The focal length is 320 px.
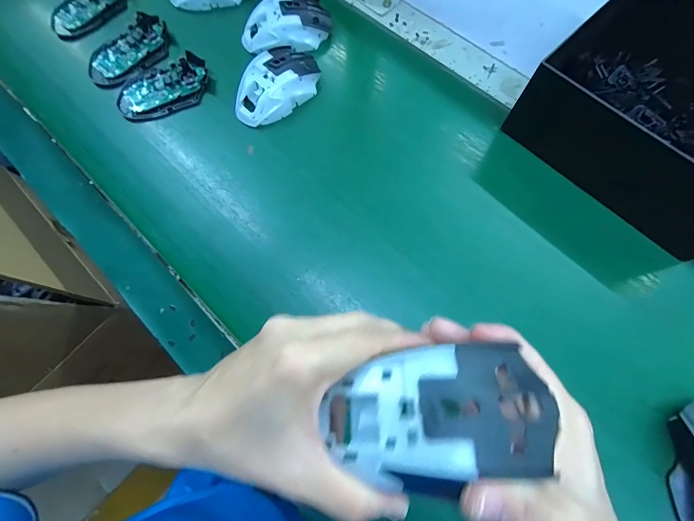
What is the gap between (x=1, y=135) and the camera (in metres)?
0.390

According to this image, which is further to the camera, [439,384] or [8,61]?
[8,61]

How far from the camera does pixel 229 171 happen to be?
1.220 feet

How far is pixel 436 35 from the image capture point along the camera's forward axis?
16.49 inches

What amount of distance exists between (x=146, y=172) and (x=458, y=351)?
0.383 m

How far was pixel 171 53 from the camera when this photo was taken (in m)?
0.418

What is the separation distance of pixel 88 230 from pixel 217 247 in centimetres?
14.4

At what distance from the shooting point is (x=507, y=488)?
13.0cm

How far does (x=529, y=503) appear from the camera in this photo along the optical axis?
0.131 meters

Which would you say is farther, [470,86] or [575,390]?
[470,86]

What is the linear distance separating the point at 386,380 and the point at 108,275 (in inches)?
12.91

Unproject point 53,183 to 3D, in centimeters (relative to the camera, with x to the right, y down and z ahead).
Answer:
(-34.4, -9.0, 37.9)

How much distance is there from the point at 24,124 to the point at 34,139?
0.082ft

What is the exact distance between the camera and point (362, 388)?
151 mm

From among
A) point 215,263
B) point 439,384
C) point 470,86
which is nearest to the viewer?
point 439,384

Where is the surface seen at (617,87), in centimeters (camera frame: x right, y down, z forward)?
(30.1, -19.3, 36.1)

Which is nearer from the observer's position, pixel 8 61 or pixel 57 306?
pixel 57 306

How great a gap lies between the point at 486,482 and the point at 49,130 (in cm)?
55.4

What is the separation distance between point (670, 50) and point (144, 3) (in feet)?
2.149

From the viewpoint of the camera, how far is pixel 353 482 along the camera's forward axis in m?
0.148

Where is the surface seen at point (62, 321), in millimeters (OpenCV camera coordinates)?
(-353, 76, 402)

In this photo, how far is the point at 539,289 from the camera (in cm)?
33.4

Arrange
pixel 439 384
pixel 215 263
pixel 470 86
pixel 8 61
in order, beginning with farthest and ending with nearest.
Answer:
pixel 8 61
pixel 470 86
pixel 215 263
pixel 439 384
